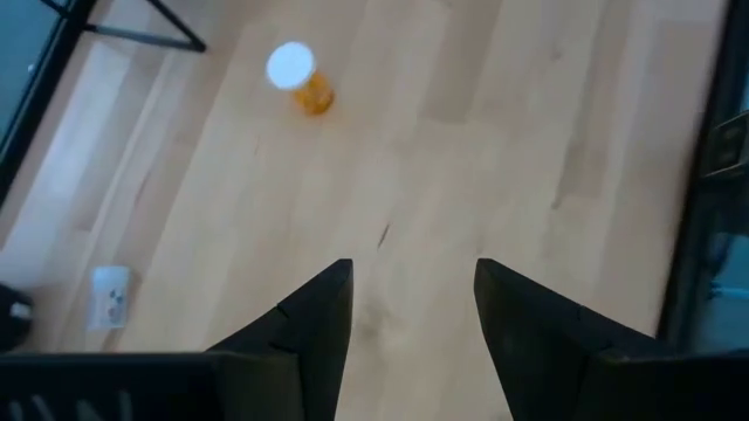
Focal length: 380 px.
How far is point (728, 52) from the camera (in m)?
0.326
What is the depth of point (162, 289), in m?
0.401
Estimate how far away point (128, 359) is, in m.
0.036
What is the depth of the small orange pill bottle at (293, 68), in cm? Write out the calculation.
Actual size: about 7.3 cm
Opposite edges: (275, 50), (329, 104)
Apparent size = sqrt((329 - 275)^2 + (104 - 50)^2) = 76 px
Distance from the camera = focal length * actual size / apparent size = 380 * 7.3 / 76 = 36.5 cm
